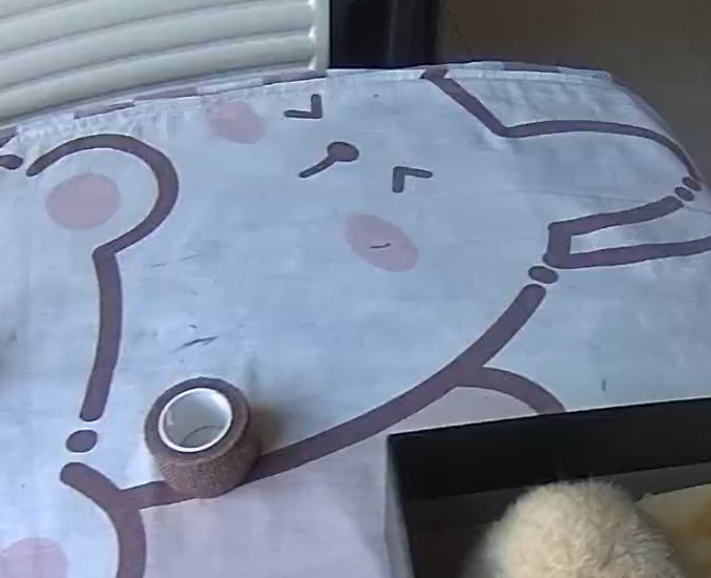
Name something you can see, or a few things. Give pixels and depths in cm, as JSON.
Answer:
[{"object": "black box", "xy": [632, 419], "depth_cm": 25.2}, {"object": "cartoon-print cloth", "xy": [359, 212], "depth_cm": 42.1}, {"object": "brown tape roll", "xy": [202, 438], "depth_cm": 31.0}]

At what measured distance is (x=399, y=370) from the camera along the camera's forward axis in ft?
1.14

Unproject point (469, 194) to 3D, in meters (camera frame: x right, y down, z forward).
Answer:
(0.061, -0.053, 0.430)

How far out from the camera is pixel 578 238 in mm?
406

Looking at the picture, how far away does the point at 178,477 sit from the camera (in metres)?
0.30

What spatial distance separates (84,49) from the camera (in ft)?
1.53

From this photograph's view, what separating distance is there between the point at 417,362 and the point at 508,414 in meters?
0.05

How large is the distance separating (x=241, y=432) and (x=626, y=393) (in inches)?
6.70

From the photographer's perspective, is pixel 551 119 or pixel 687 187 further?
pixel 551 119

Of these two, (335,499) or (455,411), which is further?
(455,411)

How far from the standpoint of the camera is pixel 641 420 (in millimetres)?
255

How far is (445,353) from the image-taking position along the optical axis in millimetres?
352

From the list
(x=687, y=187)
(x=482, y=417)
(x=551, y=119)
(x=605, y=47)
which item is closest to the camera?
(x=482, y=417)

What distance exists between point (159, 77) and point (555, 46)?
57.2 cm

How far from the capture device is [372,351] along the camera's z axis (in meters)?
0.35

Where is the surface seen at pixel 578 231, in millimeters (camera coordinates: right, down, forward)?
(117, -33, 409)

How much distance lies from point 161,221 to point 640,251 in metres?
0.26

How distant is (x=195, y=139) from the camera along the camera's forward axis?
466 millimetres
